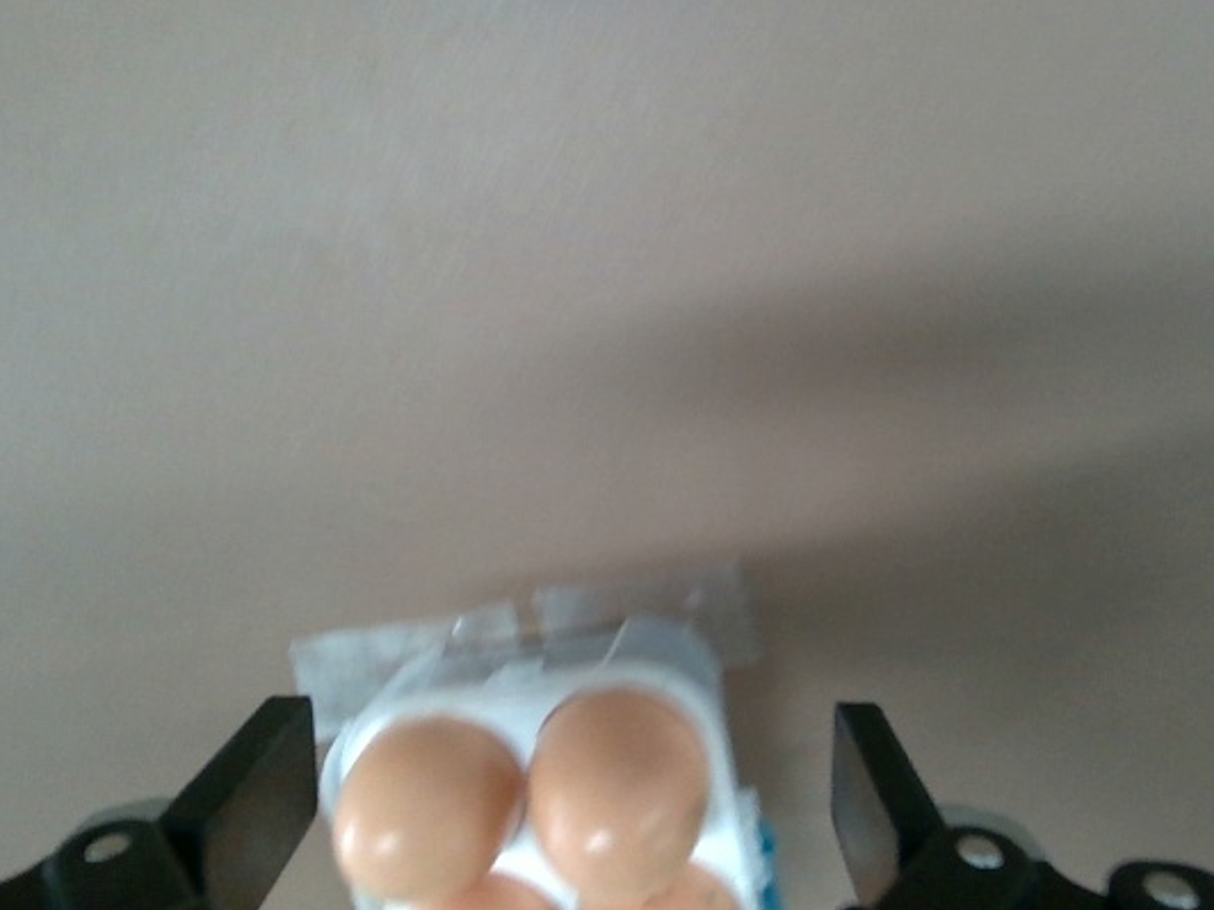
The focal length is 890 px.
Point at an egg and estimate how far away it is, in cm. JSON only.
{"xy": [621, 767], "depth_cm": 18.9}
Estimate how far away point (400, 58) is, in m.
0.217
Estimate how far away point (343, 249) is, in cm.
22.8
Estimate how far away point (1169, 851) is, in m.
0.239
